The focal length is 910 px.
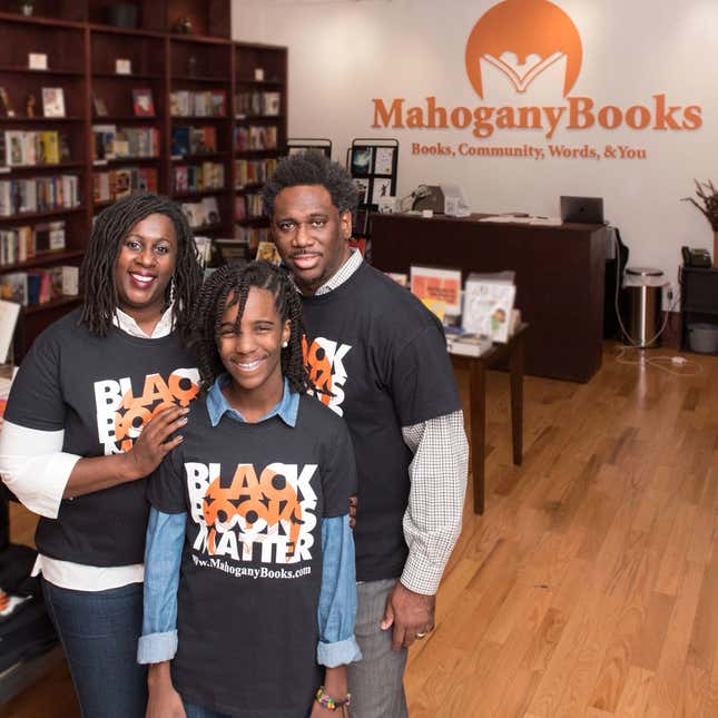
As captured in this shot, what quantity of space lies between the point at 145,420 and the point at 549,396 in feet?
15.8

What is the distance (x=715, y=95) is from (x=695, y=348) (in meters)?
2.11

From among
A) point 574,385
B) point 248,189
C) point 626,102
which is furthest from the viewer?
point 248,189

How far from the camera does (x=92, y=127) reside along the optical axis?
7.61 m

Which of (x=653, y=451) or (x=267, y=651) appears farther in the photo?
(x=653, y=451)

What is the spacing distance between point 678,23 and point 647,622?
231 inches

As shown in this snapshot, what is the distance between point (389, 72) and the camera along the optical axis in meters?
8.92

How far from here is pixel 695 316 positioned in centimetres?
763

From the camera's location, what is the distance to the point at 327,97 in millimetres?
9367

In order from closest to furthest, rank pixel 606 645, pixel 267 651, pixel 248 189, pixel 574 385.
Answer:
pixel 267 651 < pixel 606 645 < pixel 574 385 < pixel 248 189

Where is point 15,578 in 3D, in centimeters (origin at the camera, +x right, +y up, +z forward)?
(-93, -59, 246)

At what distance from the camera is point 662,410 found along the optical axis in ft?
19.6

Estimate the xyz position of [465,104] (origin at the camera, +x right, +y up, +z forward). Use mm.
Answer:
(1008, 2404, 8555)

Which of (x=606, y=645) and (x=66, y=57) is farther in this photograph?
(x=66, y=57)

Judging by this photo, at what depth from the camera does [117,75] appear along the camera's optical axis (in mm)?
7707

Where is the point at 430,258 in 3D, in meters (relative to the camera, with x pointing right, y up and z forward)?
(0.56, 0.78, 7.07)

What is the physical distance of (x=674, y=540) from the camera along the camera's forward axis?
405cm

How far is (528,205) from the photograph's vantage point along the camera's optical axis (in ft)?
27.4

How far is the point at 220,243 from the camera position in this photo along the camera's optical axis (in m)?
5.26

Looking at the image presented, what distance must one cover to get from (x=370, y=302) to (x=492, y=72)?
719 centimetres

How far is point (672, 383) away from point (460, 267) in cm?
178

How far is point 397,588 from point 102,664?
596 mm
